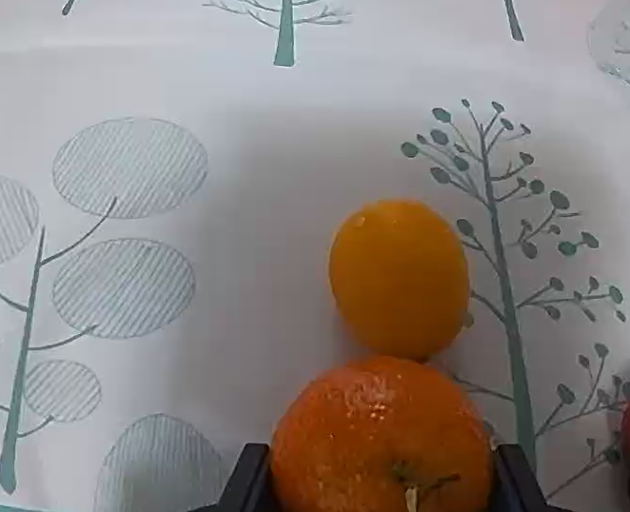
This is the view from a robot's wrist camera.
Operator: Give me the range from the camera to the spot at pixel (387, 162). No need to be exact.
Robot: 0.16m
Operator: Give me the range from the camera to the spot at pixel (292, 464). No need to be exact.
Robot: 0.10m
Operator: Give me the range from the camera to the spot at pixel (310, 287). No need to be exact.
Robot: 0.15m
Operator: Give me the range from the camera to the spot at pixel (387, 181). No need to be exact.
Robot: 0.16m
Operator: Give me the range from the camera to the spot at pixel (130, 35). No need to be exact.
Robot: 0.17m
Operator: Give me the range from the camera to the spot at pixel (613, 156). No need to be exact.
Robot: 0.18m
